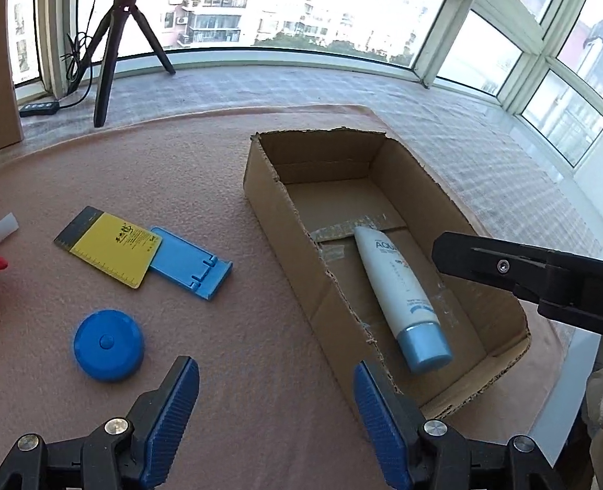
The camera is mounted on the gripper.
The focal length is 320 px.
Query: Point [373, 125] farther than point [419, 262] by (centimeters)?
Result: 18.2
Query: Can you tell me which is farther away, point [381, 142] or point [498, 52]?
Result: point [498, 52]
Query: Okay, point [368, 396] versus point [293, 94]: which one's closer to the camera?
Result: point [368, 396]
Query: From this vantage point, how far off is point [65, 451] (centimeters)?
Result: 5.4
Query: Find the distance between point [381, 142] and point [419, 262]. (in centimeters)
Result: 13.9
